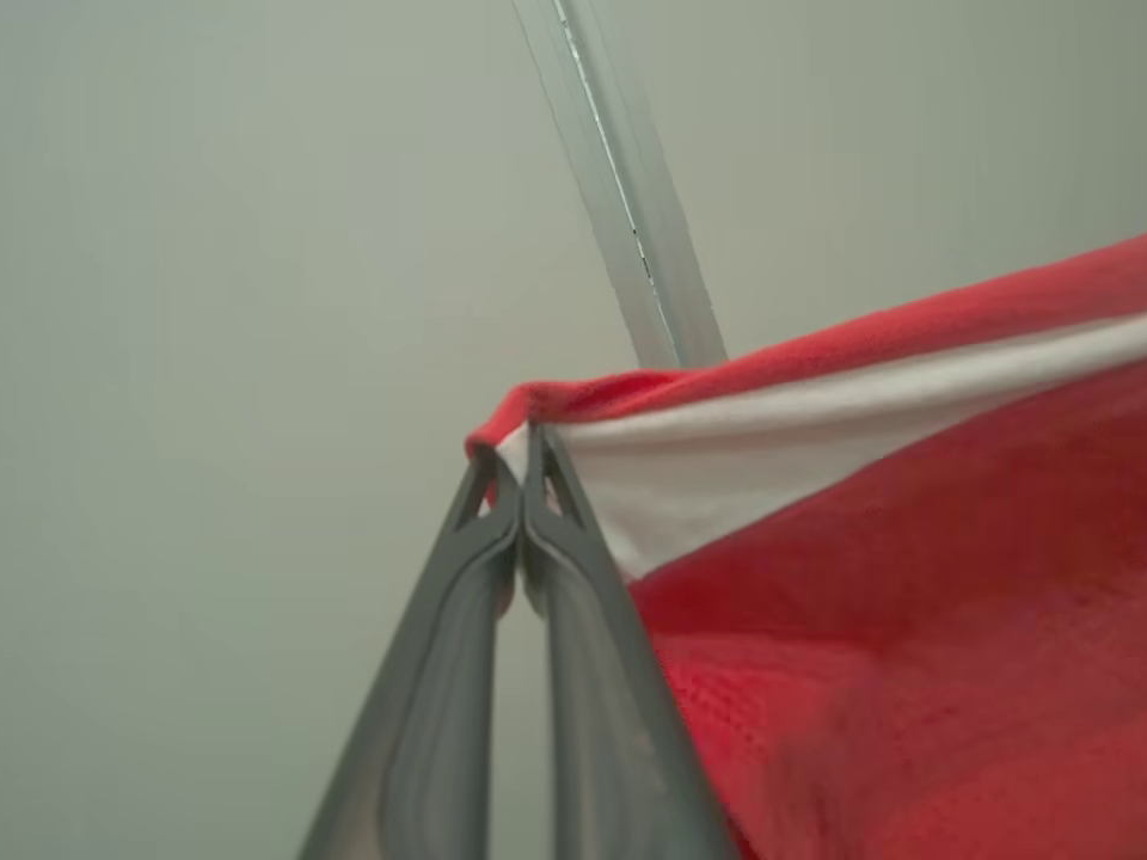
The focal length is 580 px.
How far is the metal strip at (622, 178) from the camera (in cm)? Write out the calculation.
Real size ≈ 7.0 cm
Edges: (581, 193), (666, 164)
Size in the image = sqrt((666 - 581)^2 + (193 - 164)^2) = 90 px
Depth = focal length * real size / size in the image = 580 * 7.0 / 90 = 45.1 cm
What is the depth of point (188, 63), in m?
0.382
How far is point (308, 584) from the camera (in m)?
0.423
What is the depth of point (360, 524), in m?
0.423
